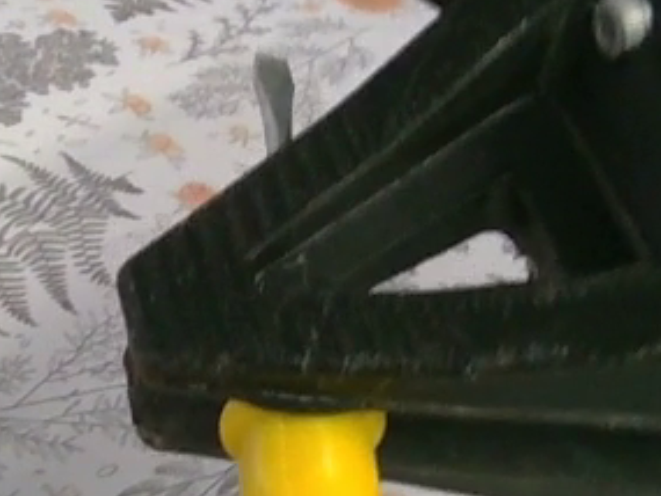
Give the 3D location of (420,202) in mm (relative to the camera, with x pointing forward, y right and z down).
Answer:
(138, 11, -6)

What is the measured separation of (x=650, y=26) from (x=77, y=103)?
42.4 cm

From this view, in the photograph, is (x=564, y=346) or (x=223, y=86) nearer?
(x=564, y=346)

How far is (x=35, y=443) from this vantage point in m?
0.345

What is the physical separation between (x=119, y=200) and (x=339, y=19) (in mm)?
223

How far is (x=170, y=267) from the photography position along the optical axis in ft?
0.376

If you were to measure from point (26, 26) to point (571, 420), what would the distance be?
20.04 inches

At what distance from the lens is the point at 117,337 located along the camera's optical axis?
39.2 centimetres

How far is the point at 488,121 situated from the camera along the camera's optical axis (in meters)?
0.136

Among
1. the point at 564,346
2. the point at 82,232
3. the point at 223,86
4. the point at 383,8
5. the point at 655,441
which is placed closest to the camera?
the point at 564,346

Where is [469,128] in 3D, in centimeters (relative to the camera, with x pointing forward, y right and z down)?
(13.4, 1.7, -1.5)

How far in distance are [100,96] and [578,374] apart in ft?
1.465

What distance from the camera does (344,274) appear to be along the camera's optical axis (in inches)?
5.37

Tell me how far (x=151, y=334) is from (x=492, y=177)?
0.059m

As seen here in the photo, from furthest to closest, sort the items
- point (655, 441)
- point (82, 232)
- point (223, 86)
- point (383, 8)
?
point (383, 8) > point (223, 86) > point (82, 232) > point (655, 441)

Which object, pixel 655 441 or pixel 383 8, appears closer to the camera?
pixel 655 441

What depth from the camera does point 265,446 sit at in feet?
0.365

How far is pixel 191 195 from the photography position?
1.535 feet

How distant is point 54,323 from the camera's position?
391 mm

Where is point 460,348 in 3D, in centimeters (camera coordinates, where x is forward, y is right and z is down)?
(10.5, 1.2, 1.0)

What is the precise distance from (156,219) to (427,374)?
357 mm

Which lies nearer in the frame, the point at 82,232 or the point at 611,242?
the point at 611,242

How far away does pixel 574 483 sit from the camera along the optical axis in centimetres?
13.0
